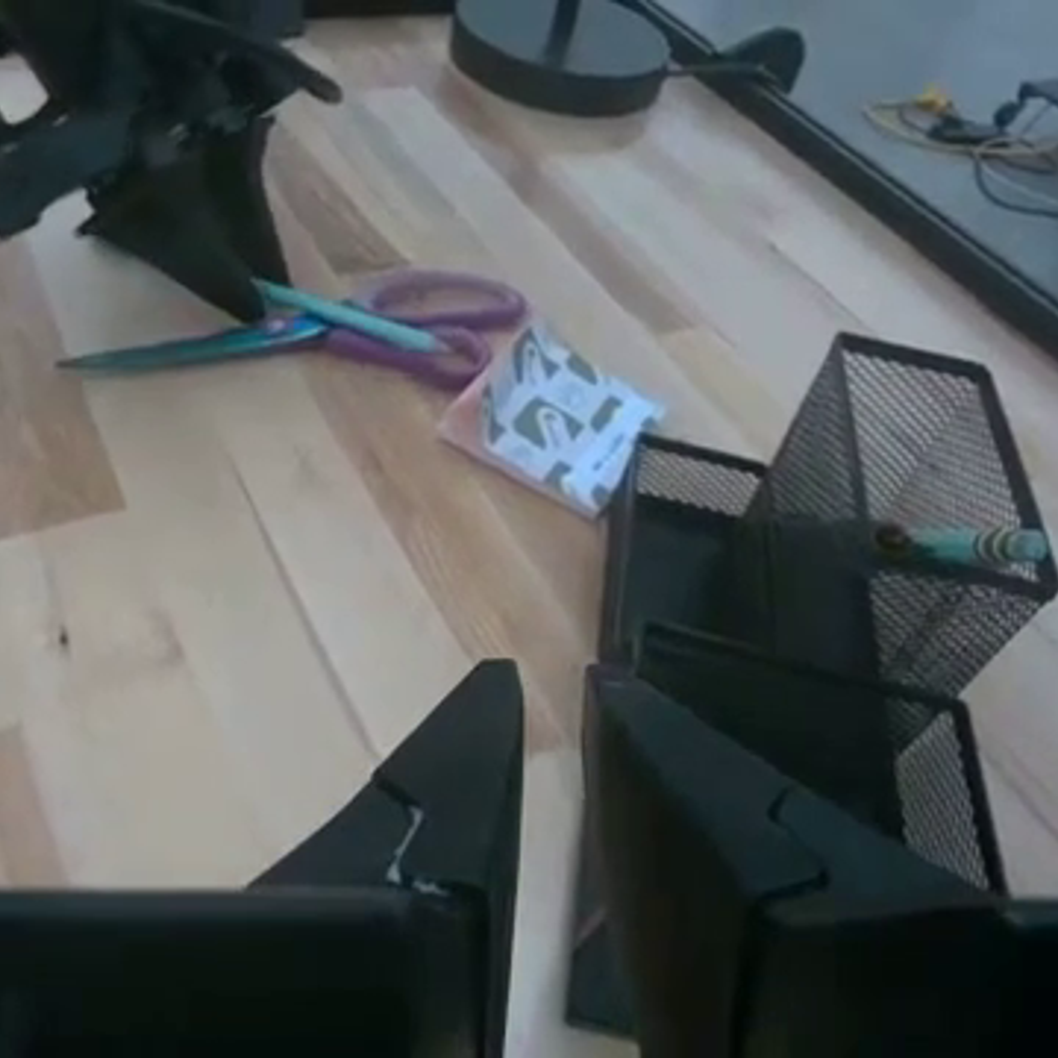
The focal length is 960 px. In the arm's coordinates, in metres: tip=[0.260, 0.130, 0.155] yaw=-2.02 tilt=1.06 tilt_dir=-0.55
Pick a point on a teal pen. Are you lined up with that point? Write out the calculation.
Teal pen: pixel (962, 545)
Going straight down, the gripper lands at: (380, 1040)
Offset right in the image ≈ 0.127 m
Offset up in the image ≈ 0.093 m
Image right, in the arm's axes = (cos(yaw), sin(yaw)) = (cos(-2.02), sin(-2.02)) = (-0.434, -0.901)
Image up, in the arm's axes = (-sin(yaw), cos(yaw)) = (0.901, -0.434)
Move = offset right × image right + offset up × image up = 0.127 × (-0.434, -0.901) + 0.093 × (0.901, -0.434) = (0.029, -0.155) m
Goal = tip + move = (0.260, 0.130) + (0.029, -0.155) = (0.289, -0.025) m
Distance to move = √(0.029² + (-0.155)²) = 0.158 m
Lined up (within 0.02 m)? 0.158 ≥ 0.02, so no
